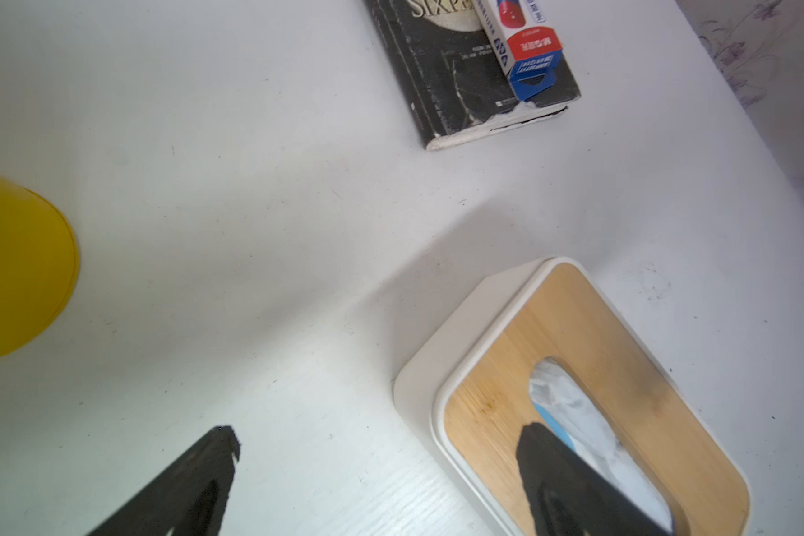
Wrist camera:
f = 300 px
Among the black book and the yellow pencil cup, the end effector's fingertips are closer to the yellow pencil cup.
